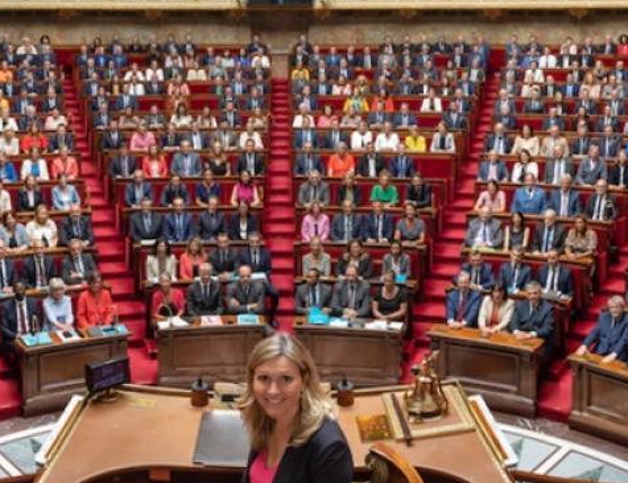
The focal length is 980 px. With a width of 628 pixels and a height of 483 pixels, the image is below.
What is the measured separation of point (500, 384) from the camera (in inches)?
376

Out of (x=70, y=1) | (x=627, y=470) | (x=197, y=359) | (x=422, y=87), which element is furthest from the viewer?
(x=70, y=1)

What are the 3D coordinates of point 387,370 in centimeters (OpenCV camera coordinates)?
(73, 127, 995)

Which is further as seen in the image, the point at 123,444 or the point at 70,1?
the point at 70,1

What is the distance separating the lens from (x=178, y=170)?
1306cm

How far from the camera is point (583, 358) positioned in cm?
906

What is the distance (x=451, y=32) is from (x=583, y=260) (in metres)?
11.9

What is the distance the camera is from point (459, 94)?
1591cm

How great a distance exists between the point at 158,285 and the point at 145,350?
2.37ft

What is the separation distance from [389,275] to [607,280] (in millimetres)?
2694

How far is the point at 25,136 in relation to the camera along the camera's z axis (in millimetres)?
13908

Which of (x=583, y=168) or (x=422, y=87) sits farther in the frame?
(x=422, y=87)

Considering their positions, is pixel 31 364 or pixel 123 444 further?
pixel 31 364

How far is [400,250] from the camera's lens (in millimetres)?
11041

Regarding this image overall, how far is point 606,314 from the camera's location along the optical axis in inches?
370

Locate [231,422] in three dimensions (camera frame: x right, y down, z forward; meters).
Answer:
(-0.43, 0.94, 5.21)

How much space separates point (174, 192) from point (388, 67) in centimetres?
666

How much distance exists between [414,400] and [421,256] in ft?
18.9

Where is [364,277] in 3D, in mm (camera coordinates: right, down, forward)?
(559, 395, 10970)

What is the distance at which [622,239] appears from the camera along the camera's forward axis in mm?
12131

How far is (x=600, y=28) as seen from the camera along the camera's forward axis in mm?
21260

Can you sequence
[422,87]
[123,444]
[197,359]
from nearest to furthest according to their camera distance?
[123,444] < [197,359] < [422,87]

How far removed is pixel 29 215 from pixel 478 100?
8.45 m
